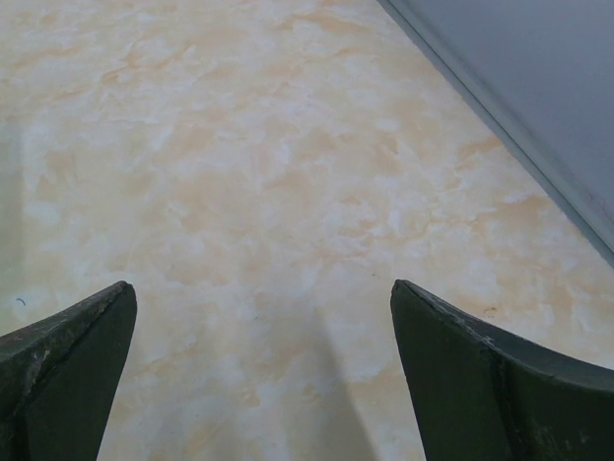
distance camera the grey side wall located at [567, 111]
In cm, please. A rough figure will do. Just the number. 32
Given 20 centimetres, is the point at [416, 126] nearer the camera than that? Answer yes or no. no
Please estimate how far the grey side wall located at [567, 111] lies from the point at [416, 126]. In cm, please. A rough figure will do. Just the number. 12
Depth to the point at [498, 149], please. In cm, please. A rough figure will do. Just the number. 29
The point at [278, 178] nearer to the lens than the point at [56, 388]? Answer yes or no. no
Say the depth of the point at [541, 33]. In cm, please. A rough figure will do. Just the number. 33
